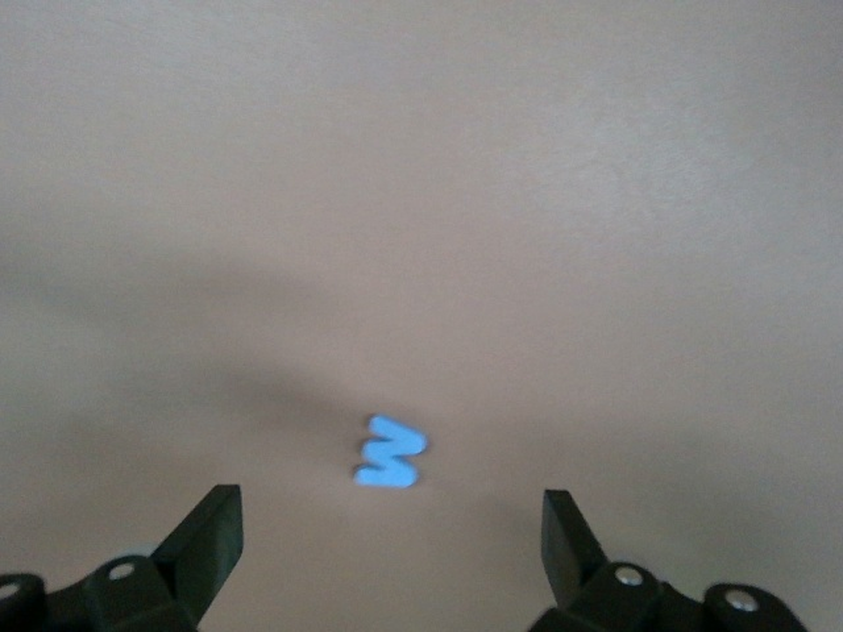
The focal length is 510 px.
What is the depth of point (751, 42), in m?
0.24
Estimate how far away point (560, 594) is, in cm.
12.9
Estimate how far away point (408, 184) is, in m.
0.25
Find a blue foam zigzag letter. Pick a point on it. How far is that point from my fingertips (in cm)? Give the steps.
Where the fingertips would meet: pixel (393, 514), depth ≈ 16.4 cm
Blue foam zigzag letter: pixel (390, 470), depth ≈ 27.3 cm
Ahead = object depth − fingertip depth = 27.3 − 16.4 = 10.9 cm
Right of the fingertips ≈ -0.8 cm
Down from the fingertips ≈ 1.7 cm
Straight-line distance = √(ahead² + right² + down²) = √(10.9² + (-0.8)² + 1.7²) = 11.1 cm
